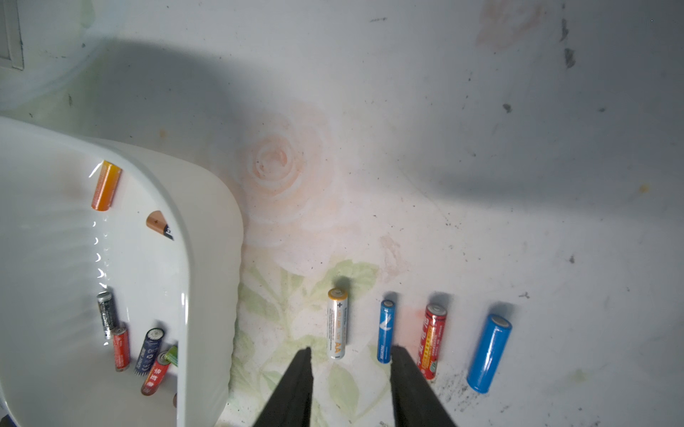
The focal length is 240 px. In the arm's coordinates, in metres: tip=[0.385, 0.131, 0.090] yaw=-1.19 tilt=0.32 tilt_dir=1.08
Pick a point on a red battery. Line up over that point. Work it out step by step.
Red battery: pixel (122, 349)
Going straight down, the gripper lands at: (368, 270)
Gap right in the image ≈ -0.234 m
Gap up in the image ≈ -0.096 m
Image right, in the arm's axes = (cos(yaw), sin(yaw)) = (cos(-1.19), sin(-1.19)) = (0.372, -0.928)
Image up, in the arm's axes = (-sin(yaw), cos(yaw)) = (0.928, 0.372)
Move = gap right × image right + gap up × image up = -0.234 × (0.372, -0.928) + (-0.096) × (0.928, 0.372) = (-0.176, 0.181) m
New position = tip + move = (0.385, 0.131) + (-0.176, 0.181) = (0.209, 0.312) m
Length of the move = √((-0.176)² + 0.181²) = 0.252 m
Lined up before the move (within 0.02 m)? 0.252 ≥ 0.02, so no
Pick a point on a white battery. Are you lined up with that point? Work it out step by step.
White battery: pixel (338, 300)
Going straight down, the gripper lands at: (368, 270)
Gap right in the image ≈ -0.019 m
Gap up in the image ≈ -0.018 m
Image right, in the arm's axes = (cos(yaw), sin(yaw)) = (cos(-1.19), sin(-1.19)) = (0.372, -0.928)
Image up, in the arm's axes = (-sin(yaw), cos(yaw)) = (0.928, 0.372)
Move = gap right × image right + gap up × image up = -0.019 × (0.372, -0.928) + (-0.018) × (0.928, 0.372) = (-0.024, 0.011) m
New position = tip + move = (0.385, 0.131) + (-0.024, 0.011) = (0.361, 0.142) m
Length of the move = √((-0.024)² + 0.011²) = 0.026 m
Lined up (within 0.02 m)? 0.026 ≥ 0.02, so no
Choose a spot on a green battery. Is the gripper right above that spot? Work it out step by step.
Green battery: pixel (172, 354)
Going straight down, the gripper lands at: (368, 270)
Gap right in the image ≈ -0.174 m
Gap up in the image ≈ -0.090 m
Image right, in the arm's axes = (cos(yaw), sin(yaw)) = (cos(-1.19), sin(-1.19)) = (0.372, -0.928)
Image up, in the arm's axes = (-sin(yaw), cos(yaw)) = (0.928, 0.372)
Move = gap right × image right + gap up × image up = -0.174 × (0.372, -0.928) + (-0.090) × (0.928, 0.372) = (-0.148, 0.128) m
New position = tip + move = (0.385, 0.131) + (-0.148, 0.128) = (0.237, 0.259) m
Length of the move = √((-0.148)² + 0.128²) = 0.196 m
Lined up (within 0.02 m)? 0.196 ≥ 0.02, so no
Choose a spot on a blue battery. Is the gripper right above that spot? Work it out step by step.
Blue battery: pixel (497, 328)
Going straight down, the gripper lands at: (368, 270)
Gap right in the image ≈ 0.082 m
Gap up in the image ≈ -0.024 m
Image right, in the arm's axes = (cos(yaw), sin(yaw)) = (cos(-1.19), sin(-1.19)) = (0.372, -0.928)
Image up, in the arm's axes = (-sin(yaw), cos(yaw)) = (0.928, 0.372)
Move = gap right × image right + gap up × image up = 0.082 × (0.372, -0.928) + (-0.024) × (0.928, 0.372) = (0.008, -0.085) m
New position = tip + move = (0.385, 0.131) + (0.008, -0.085) = (0.393, 0.046) m
Length of the move = √(0.008² + (-0.085)²) = 0.085 m
Lined up (within 0.02 m)? 0.085 ≥ 0.02, so no
